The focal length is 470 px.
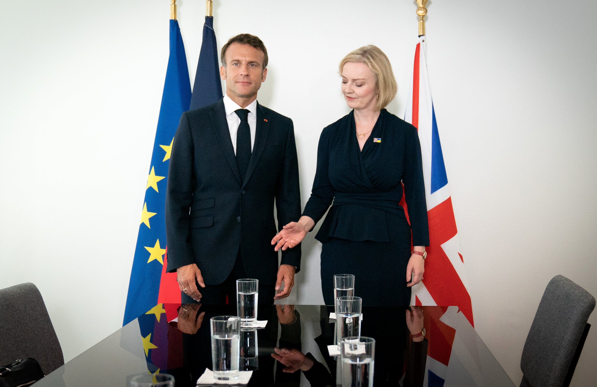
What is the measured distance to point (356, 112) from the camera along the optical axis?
2.53m

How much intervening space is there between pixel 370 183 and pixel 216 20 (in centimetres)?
161

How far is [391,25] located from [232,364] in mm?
2621

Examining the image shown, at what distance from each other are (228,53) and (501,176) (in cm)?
189

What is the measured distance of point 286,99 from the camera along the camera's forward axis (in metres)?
3.11

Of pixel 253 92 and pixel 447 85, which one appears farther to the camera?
pixel 447 85

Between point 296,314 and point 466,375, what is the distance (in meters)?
0.71

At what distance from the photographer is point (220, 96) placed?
9.80ft

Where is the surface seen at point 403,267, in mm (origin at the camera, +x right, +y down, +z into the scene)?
(518, 363, 2316)

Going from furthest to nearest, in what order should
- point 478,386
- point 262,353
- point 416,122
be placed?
1. point 416,122
2. point 262,353
3. point 478,386

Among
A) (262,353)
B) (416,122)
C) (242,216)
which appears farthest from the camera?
(416,122)

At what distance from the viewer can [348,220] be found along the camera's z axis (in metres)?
2.32

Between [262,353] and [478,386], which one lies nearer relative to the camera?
[478,386]

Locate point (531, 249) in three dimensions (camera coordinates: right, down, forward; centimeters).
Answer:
(151, 36, 305)

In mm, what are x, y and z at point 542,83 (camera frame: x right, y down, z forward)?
(1575, -713, 3039)

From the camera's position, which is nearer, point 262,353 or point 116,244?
point 262,353

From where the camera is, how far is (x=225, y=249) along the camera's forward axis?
7.38 feet

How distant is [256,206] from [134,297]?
3.75 feet

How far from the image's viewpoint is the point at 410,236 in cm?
242

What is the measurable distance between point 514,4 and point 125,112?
8.70 feet

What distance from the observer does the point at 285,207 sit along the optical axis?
2.46 metres

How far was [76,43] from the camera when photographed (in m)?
3.16

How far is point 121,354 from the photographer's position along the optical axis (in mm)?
1295
